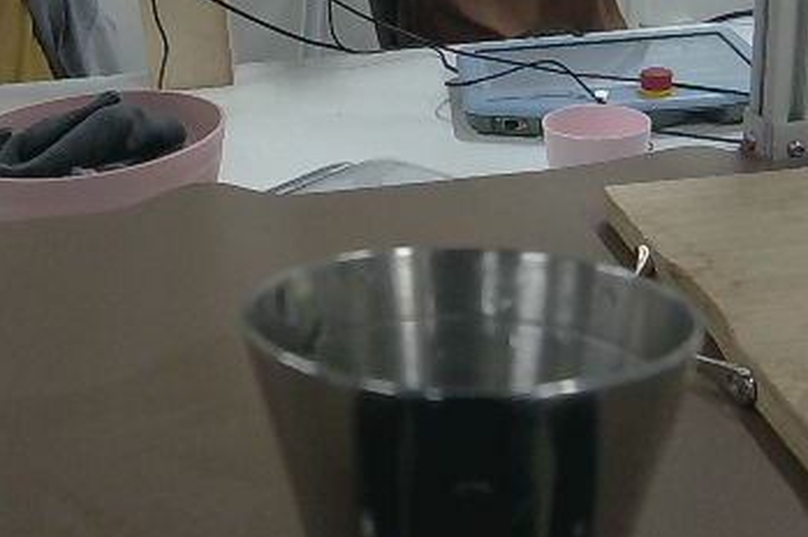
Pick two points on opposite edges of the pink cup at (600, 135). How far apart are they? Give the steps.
Physical size ≈ 7.0 cm
Opposite edges: (545, 135), (649, 135)
Size in pixels = 649 − 545 = 104 px
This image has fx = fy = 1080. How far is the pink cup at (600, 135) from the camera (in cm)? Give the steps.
Depth = focal length × physical size / size in pixels = 1080 × 7.0 / 104 = 72.7 cm
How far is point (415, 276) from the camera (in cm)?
24.8
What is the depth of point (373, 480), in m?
0.184
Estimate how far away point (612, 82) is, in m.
1.016
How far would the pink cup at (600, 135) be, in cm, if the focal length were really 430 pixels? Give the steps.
Depth = focal length × physical size / size in pixels = 430 × 7.0 / 104 = 28.9 cm
